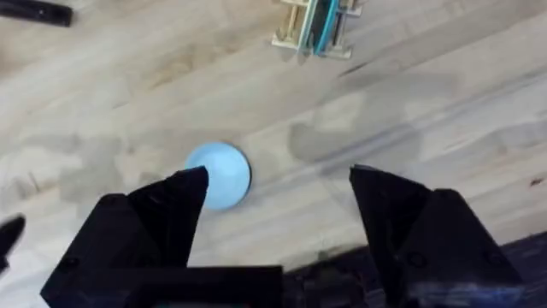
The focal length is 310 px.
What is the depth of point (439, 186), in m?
0.489
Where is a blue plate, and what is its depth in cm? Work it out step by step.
Position in the image: (217, 155)
Edges: (205, 144), (236, 204)
Span in pixels = sqrt((236 - 205)**2 + (204 - 144)**2) = 68 px
True span ~ 11.4 cm
Depth = focal length * true span / span in pixels = 310 * 11.4 / 68 = 52.0 cm
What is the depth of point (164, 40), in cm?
53.3
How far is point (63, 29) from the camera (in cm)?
55.4
